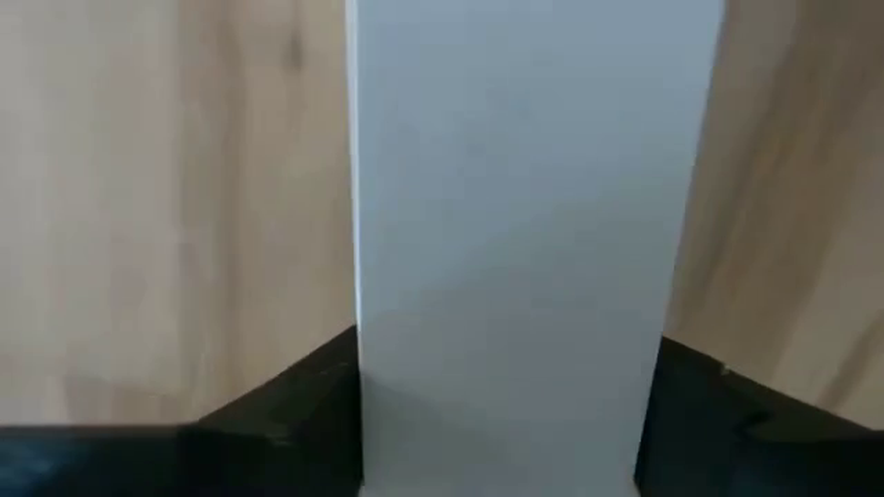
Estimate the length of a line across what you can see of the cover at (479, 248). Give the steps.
Physical size ≈ 4.8 cm
Edge pixels: (355, 248), (677, 248)
Apparent size = 677 − 355 = 322 px
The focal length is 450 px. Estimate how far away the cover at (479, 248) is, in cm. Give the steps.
Distance = focal length × physical size ÷ apparent size = 450 × 4.8 ÷ 322 = 6.7 cm
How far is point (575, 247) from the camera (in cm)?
6.7
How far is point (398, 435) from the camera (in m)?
0.078
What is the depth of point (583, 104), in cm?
6.0
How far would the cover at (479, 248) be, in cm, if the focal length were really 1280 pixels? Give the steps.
Distance = focal length × physical size ÷ apparent size = 1280 × 4.8 ÷ 322 = 19.1 cm
